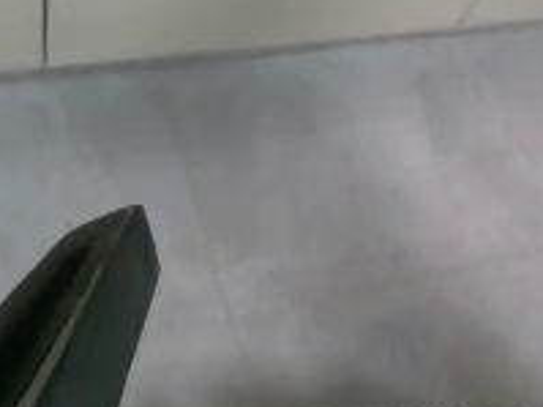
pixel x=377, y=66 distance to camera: 977 mm.
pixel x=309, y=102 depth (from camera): 940 mm.
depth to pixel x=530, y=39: 1048 mm.
